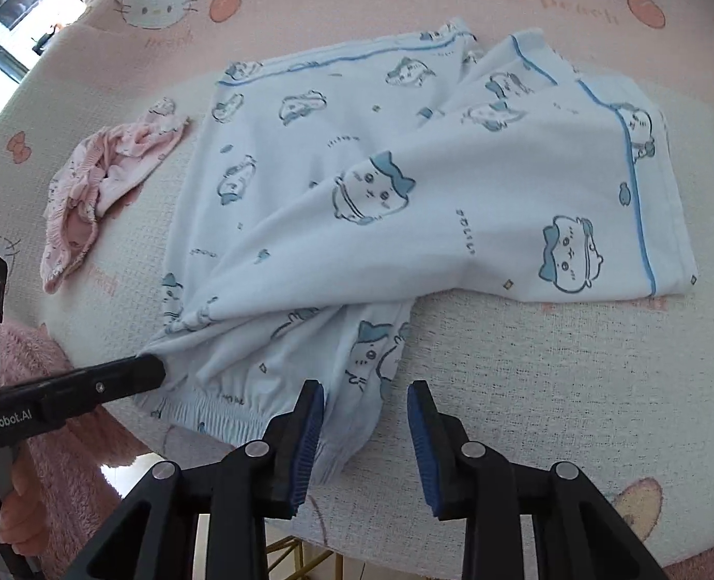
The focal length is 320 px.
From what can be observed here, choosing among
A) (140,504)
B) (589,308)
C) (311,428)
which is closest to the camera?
(140,504)

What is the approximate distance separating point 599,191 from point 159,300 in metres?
0.29

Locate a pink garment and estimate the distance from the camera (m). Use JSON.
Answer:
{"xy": [106, 172], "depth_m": 0.277}

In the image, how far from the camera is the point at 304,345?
13.8 centimetres

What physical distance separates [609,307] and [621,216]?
4.9 centimetres

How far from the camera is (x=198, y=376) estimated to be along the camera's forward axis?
153mm

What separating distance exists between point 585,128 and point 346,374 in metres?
0.17

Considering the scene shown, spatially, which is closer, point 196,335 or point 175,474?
point 175,474

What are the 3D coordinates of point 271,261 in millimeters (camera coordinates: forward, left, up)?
(145, 40, 13)

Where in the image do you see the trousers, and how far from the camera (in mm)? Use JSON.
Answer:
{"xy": [416, 204], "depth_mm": 137}

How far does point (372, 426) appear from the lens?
0.441 ft

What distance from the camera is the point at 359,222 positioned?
14.0 cm

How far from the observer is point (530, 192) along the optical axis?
0.13 metres

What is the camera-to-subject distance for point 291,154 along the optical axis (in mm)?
202

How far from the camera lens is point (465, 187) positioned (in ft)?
0.44

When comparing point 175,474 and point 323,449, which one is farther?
point 323,449

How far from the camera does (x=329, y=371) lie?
13.4cm

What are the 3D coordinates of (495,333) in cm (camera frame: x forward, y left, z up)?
(13.7, -6.4, -1.9)

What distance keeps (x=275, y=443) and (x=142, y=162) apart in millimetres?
339
